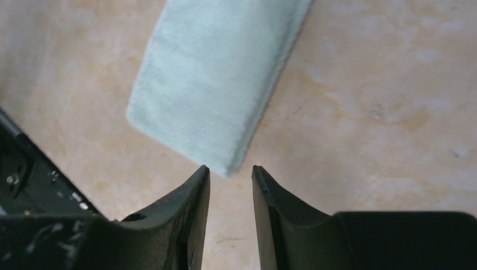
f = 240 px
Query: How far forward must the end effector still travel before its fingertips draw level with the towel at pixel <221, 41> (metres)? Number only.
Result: 0.124
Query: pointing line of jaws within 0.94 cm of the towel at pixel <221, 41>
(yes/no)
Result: No
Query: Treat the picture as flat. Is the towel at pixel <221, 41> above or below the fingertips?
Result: Above
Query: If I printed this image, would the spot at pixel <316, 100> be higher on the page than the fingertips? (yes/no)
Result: Yes
